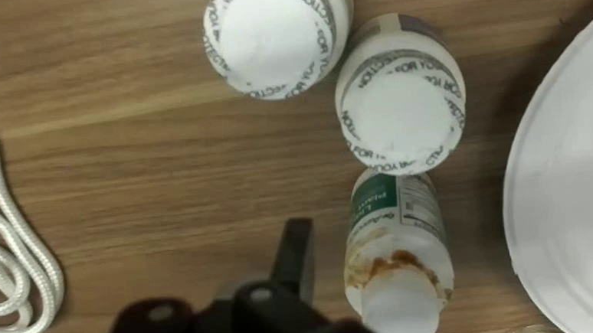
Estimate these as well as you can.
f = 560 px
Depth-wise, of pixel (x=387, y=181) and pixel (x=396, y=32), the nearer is pixel (x=396, y=32).
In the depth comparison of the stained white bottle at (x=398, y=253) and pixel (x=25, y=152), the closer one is the stained white bottle at (x=398, y=253).
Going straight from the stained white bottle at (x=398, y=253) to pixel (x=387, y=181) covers 5 centimeters.
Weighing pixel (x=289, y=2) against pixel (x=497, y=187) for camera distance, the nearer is pixel (x=289, y=2).
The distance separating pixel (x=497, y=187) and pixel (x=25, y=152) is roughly 23 centimeters.
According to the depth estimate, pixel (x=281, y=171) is 28 centimeters from the camera.
